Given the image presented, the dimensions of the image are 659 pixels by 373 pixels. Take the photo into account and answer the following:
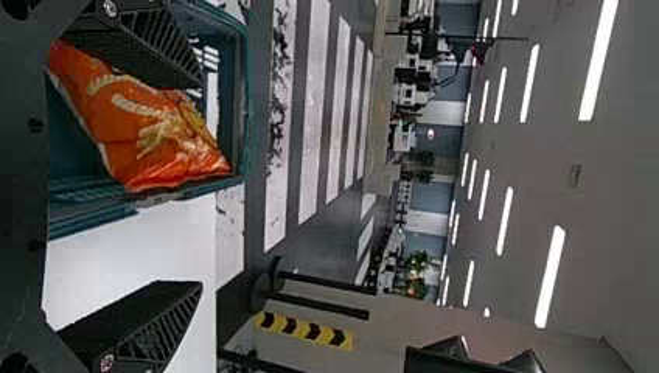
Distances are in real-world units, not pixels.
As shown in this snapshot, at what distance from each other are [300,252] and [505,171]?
480.9 cm

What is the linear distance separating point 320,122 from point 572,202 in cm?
279.2

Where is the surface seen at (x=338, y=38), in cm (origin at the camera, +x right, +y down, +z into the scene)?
(9.7, -170.5, 389.7)

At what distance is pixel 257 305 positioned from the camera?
2.622 metres

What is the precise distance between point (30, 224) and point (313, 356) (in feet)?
9.161

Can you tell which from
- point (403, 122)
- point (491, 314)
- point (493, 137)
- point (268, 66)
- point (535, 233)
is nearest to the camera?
point (268, 66)

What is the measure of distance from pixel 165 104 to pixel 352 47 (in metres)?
4.551

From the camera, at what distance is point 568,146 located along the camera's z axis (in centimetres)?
380.9

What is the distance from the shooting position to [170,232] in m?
0.557

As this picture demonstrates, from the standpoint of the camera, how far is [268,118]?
8.172ft

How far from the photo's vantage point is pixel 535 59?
5459 millimetres

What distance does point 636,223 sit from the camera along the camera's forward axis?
2.477m

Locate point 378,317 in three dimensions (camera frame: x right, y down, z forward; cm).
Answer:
(40.3, 110.2, 278.3)

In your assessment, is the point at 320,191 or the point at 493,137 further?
the point at 493,137

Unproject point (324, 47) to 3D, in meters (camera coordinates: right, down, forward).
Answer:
(-0.058, -1.420, 3.466)

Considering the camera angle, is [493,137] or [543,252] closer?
[543,252]

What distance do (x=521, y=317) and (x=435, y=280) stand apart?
9.494 meters

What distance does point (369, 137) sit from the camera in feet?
22.037

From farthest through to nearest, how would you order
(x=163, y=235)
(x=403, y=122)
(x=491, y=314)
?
(x=403, y=122) > (x=491, y=314) > (x=163, y=235)

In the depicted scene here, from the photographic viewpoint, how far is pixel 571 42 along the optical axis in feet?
13.515

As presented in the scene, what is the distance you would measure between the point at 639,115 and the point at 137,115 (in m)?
3.491

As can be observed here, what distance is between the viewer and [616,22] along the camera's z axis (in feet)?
10.322
